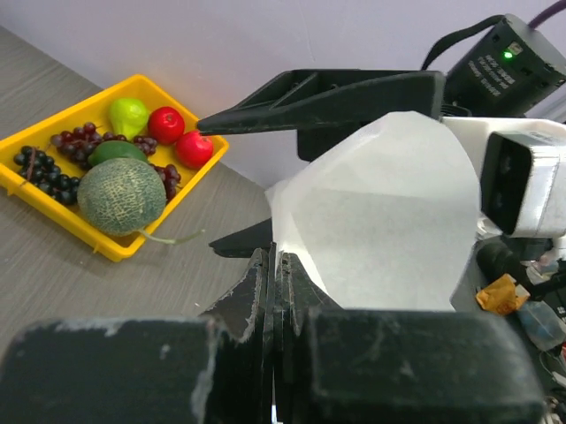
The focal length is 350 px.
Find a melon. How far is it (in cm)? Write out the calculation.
Position in the image: (119, 194)
Edges: (82, 216), (159, 177)
Apparent size = √((159 - 82)² + (216 - 177)²) = 86 px
True size ≈ 11.9 cm
Distance from the camera = focal length · true size / apparent size = 350 · 11.9 / 86 = 48.4 cm
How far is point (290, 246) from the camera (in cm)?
15.9
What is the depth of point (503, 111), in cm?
21.6
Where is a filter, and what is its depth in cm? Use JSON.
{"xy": [380, 221], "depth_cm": 17.5}
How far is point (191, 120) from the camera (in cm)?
76.2
